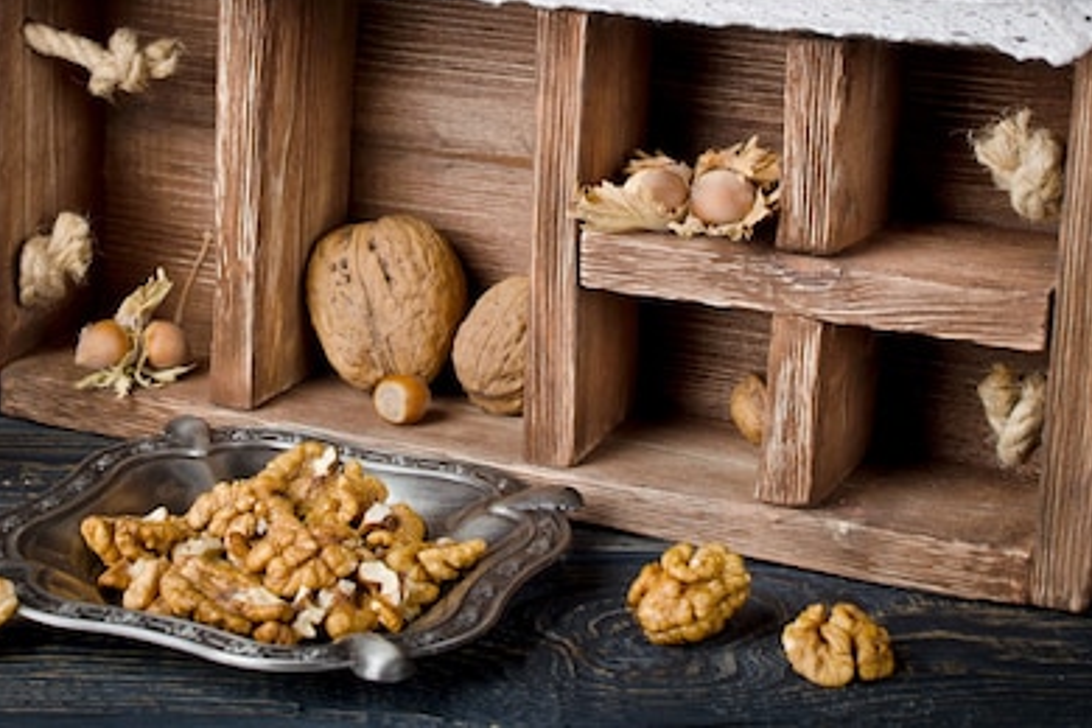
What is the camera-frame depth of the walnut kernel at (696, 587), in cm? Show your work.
Opposite edges: (626, 594), (750, 594)
Actual size across the line of sight ≈ 3.3 cm
Apparent size = 750 - 626 = 124 px
Focal length ≈ 4560 px
Depth = focal length · actual size / apparent size = 4560 · 3.3 / 124 = 121.4 cm
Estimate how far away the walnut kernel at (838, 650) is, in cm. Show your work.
Opposite edges: (781, 647), (895, 647)
Actual size across the line of sight ≈ 2.9 cm
Apparent size = 895 - 781 = 114 px
Depth = focal length · actual size / apparent size = 4560 · 2.9 / 114 = 116.0 cm
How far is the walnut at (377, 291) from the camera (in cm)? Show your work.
Opposite edges: (368, 220), (368, 391)
Actual size across the line of sight ≈ 5.0 cm
Apparent size = 391 - 220 = 171 px
Depth = focal length · actual size / apparent size = 4560 · 5.0 / 171 = 133.3 cm
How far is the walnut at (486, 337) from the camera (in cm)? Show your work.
Opposite edges: (507, 276), (506, 416)
Actual size across the line of sight ≈ 4.0 cm
Apparent size = √((507 - 506)² + (416 - 276)²) = 140 px
Depth = focal length · actual size / apparent size = 4560 · 4.0 / 140 = 130.3 cm
